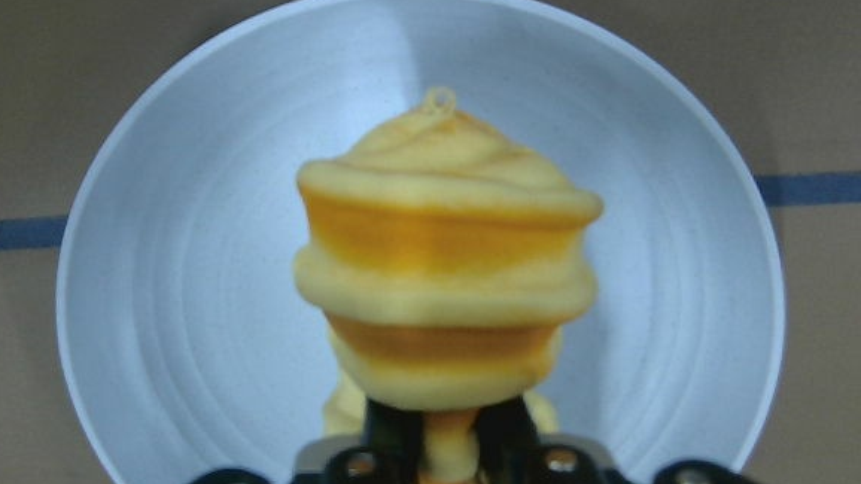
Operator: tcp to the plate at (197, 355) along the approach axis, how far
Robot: About 60 millimetres.
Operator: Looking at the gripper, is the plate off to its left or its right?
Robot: Left.
